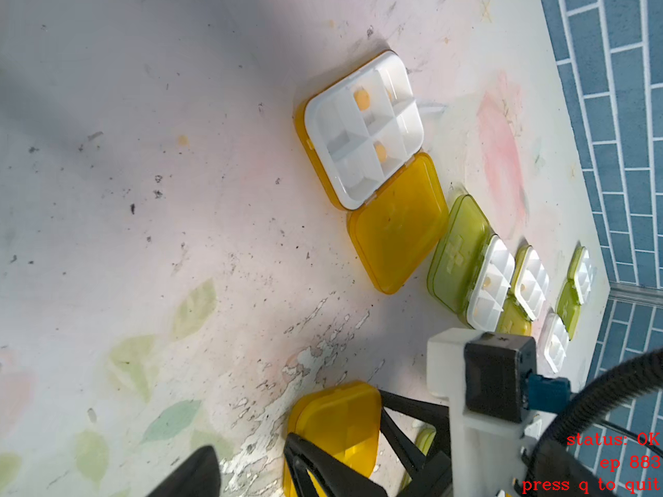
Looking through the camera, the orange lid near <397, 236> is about 11.0 inches away.
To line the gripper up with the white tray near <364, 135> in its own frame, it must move 1.9 inches up.
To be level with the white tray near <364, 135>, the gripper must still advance 7.0 inches.
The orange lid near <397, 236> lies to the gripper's right.
